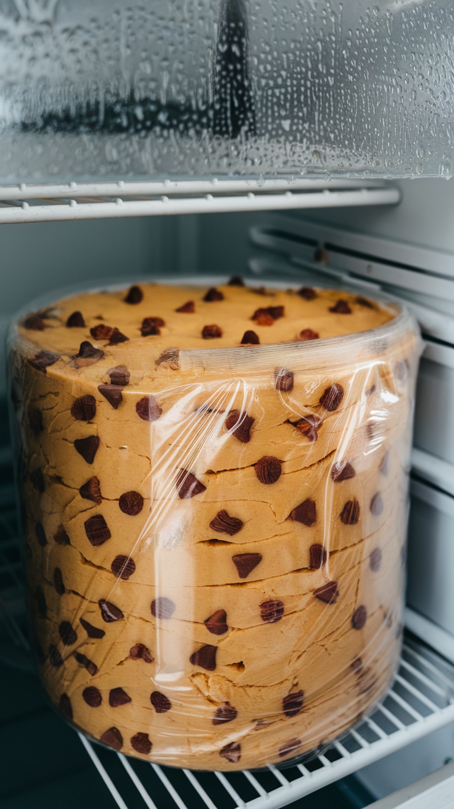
- To pick up the chocolate chip cookie dough, how wide is it across?
- about 9.1 inches
